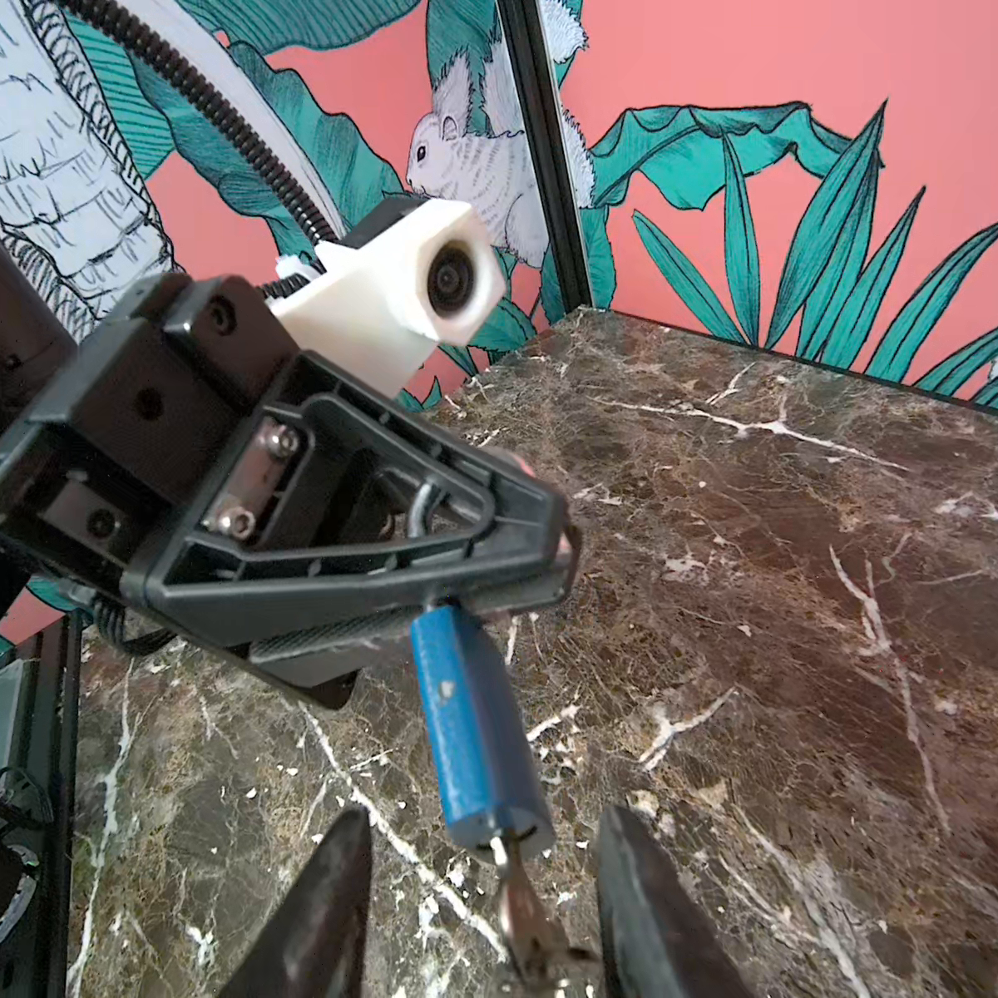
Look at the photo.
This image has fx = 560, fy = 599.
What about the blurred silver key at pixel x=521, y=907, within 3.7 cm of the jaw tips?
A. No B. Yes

B. Yes

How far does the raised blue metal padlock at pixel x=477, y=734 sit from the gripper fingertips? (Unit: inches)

0.7 in

